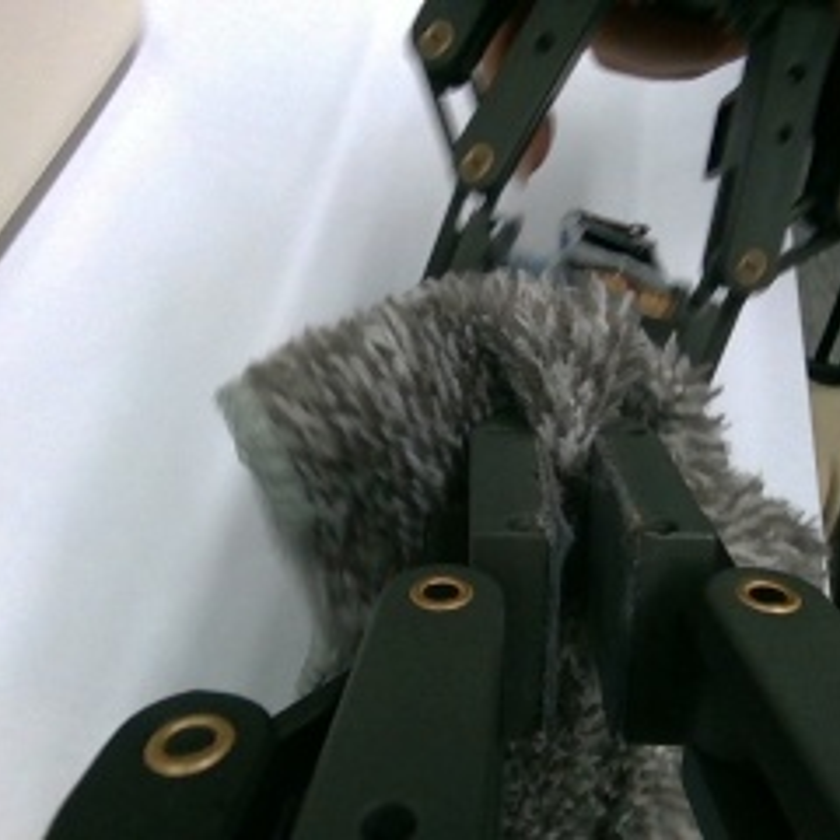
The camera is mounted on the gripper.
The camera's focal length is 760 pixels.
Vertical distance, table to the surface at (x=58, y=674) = 0.0 cm
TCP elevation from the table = 11.8 cm
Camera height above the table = 22.0 cm
